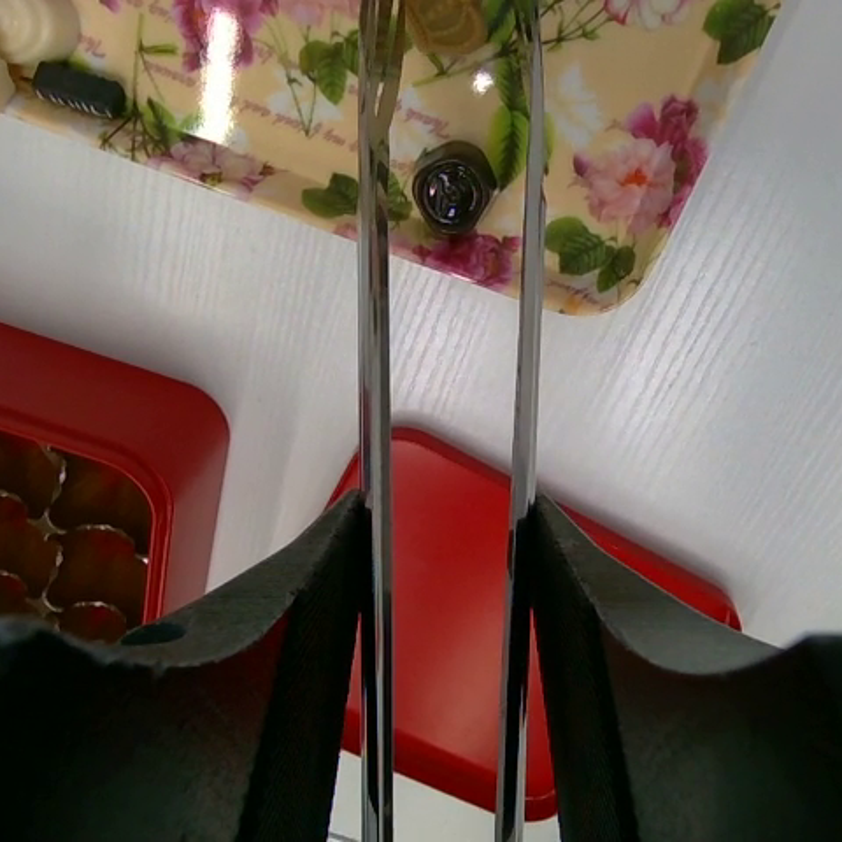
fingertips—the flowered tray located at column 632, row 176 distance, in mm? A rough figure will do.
135 mm.
